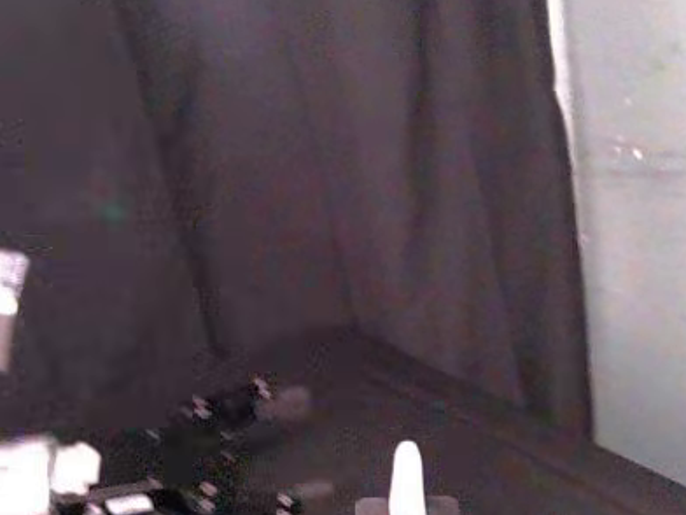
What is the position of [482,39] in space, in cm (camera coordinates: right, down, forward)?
(17.2, -26.9, 84.6)

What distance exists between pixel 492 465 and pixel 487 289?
16.19 inches

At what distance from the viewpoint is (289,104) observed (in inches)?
33.05

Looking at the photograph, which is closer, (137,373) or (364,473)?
(364,473)

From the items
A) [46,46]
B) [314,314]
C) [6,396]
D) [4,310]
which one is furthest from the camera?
[314,314]

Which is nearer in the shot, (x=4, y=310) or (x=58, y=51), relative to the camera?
(x=4, y=310)

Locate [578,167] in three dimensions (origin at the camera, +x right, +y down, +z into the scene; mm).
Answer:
(306, -117, 888)

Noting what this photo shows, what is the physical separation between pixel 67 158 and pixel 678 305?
2.370 ft

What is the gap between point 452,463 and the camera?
1.851 ft

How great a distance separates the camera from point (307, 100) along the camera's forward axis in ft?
2.769

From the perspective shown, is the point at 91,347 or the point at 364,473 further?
the point at 91,347

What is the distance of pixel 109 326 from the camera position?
81.8 centimetres

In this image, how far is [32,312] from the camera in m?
0.782

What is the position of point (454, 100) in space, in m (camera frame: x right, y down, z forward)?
(0.140, -0.198, 0.867)

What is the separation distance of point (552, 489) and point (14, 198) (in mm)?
614

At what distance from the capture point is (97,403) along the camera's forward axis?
0.813m

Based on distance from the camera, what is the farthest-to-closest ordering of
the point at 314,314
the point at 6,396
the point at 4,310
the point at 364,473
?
1. the point at 314,314
2. the point at 6,396
3. the point at 364,473
4. the point at 4,310

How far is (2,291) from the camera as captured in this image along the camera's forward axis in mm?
303

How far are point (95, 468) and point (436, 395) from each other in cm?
37.7

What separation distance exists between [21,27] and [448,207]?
1.759 ft

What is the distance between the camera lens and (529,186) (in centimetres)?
88.1

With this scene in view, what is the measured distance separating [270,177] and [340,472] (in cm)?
40.0

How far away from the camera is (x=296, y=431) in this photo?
26.11 inches
